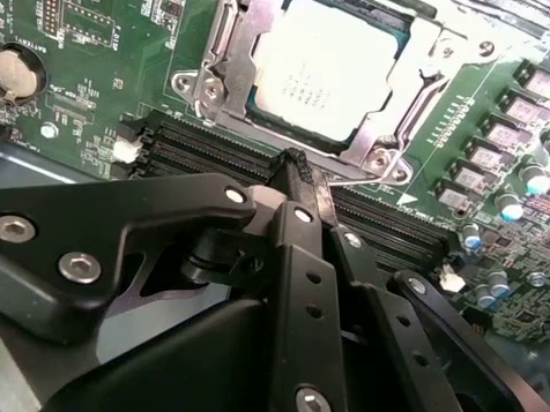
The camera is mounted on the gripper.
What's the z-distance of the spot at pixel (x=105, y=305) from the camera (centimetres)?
Maybe 7.0 centimetres.
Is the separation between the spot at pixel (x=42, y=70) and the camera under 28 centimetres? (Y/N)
Y.
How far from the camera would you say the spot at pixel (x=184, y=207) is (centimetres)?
About 10.0 centimetres.
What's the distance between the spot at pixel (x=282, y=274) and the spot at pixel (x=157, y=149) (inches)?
Looks like 4.7 inches.
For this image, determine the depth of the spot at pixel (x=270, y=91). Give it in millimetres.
The spot at pixel (x=270, y=91) sits about 169 millimetres away.
